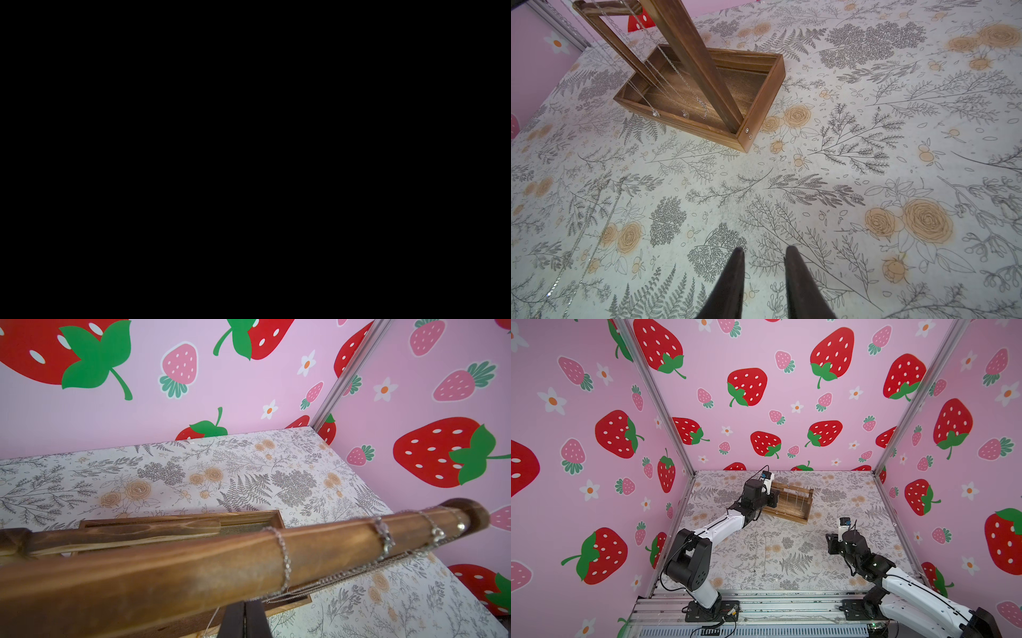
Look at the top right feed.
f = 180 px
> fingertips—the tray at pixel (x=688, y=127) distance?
241 millimetres
